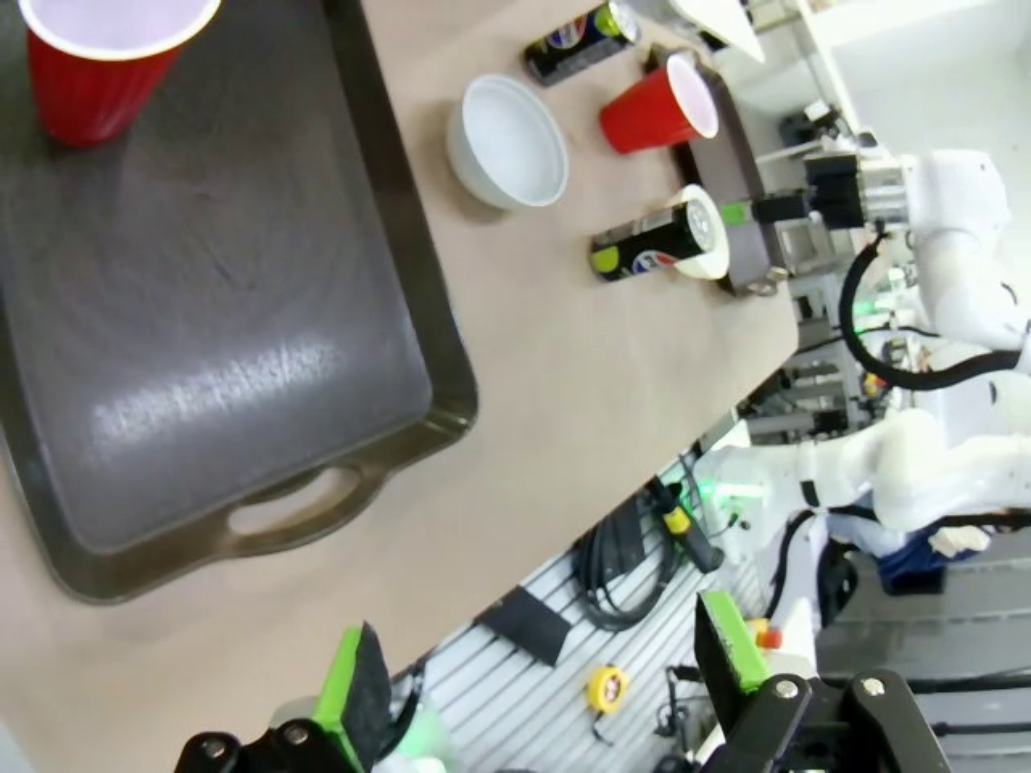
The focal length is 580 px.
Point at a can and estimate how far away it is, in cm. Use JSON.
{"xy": [674, 234], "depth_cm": 48.3}
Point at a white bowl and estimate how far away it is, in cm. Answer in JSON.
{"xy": [506, 145], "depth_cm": 46.9}
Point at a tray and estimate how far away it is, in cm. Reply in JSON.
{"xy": [227, 329], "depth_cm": 29.5}
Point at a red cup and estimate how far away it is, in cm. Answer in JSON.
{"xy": [664, 111], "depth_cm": 54.1}
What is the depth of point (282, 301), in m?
0.322
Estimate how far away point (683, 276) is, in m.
0.697
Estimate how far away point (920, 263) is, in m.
0.506
